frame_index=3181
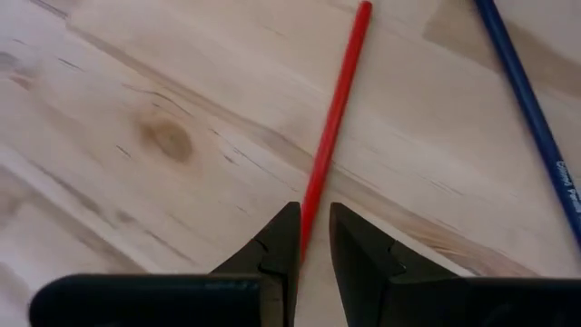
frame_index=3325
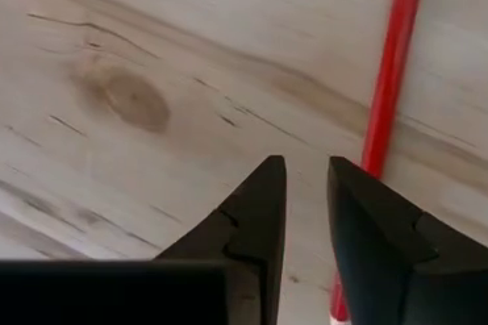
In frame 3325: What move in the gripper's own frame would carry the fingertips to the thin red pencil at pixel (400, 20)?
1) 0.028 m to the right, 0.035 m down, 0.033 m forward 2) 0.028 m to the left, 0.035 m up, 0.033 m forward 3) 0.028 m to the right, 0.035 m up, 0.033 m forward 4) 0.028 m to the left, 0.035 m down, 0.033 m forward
3) 0.028 m to the right, 0.035 m up, 0.033 m forward
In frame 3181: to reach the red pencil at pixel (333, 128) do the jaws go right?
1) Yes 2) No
1) Yes
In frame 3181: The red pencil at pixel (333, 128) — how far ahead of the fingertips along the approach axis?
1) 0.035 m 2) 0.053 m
2) 0.053 m
